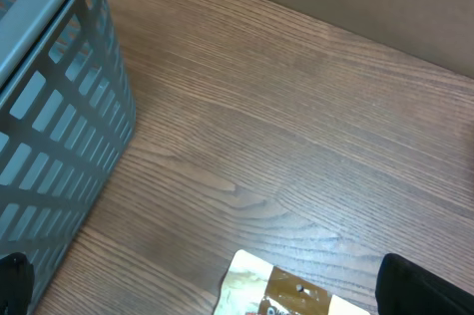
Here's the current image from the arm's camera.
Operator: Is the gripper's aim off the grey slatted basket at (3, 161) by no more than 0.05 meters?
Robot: No.
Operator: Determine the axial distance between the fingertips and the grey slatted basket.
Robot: It's 0.085 meters.
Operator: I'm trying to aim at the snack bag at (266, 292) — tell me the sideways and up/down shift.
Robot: I'd say 0.072 meters right and 0.212 meters down.
